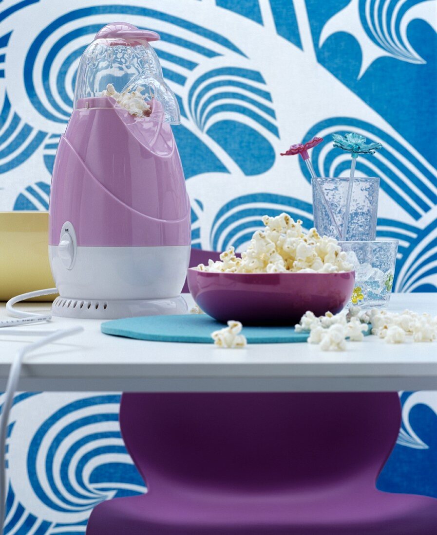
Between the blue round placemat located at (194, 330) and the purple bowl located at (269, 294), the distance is 0.10 m.
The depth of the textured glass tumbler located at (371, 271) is 1.54 m.
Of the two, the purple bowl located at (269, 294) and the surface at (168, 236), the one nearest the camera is the purple bowl located at (269, 294).
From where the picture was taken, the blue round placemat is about 1.28 m away.
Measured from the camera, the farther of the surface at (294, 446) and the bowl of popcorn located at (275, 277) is the surface at (294, 446).
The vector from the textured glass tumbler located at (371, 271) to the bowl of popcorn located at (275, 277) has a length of 0.31 m.
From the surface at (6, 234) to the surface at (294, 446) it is 0.65 m.
